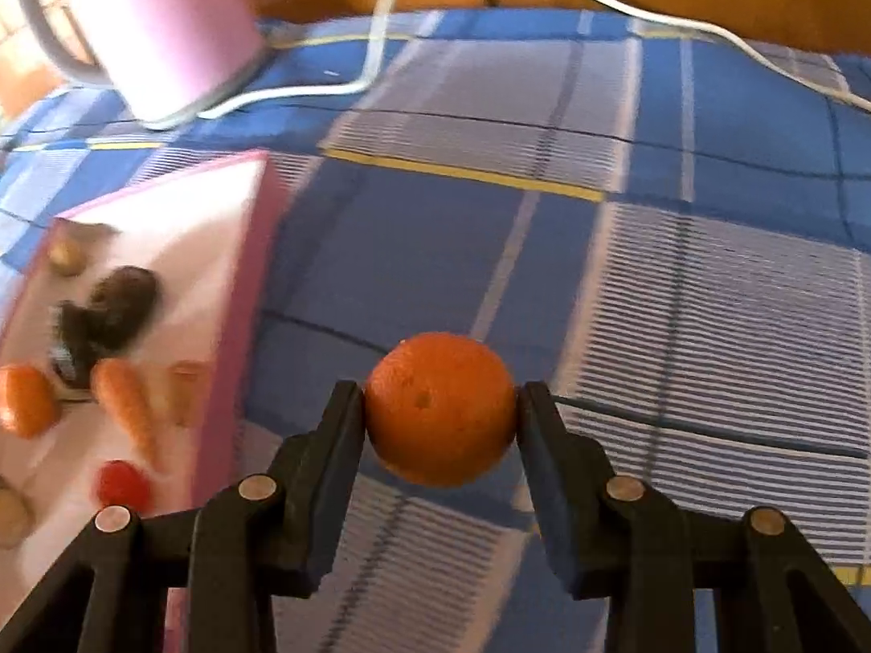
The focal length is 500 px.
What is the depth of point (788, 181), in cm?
21.6
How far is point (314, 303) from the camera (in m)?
0.223
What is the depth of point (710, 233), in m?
0.207
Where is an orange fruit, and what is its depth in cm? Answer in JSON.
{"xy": [439, 398], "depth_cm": 10.7}
